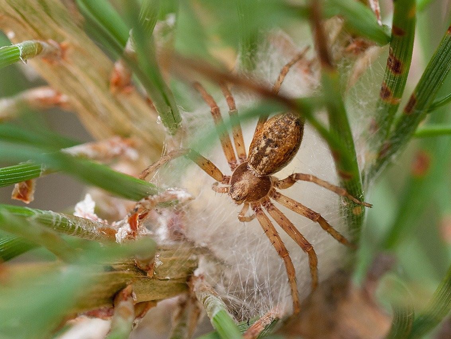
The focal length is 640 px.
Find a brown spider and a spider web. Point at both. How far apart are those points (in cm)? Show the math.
Brown spider: at (260, 177), depth ~ 4.1 cm
Spider web: at (249, 241), depth ~ 3.6 cm
Difference in the image plane ~ 0.4 cm
Depth difference = 4.1 - 3.6 = 0.5 cm
Total distance = sqrt(difference in the image plane**2 + depth difference**2) = sqrt(0.4**2 + 0.5**2) = 0.6 cm
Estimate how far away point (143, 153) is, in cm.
3.5
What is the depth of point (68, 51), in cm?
3.2
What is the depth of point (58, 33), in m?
0.031
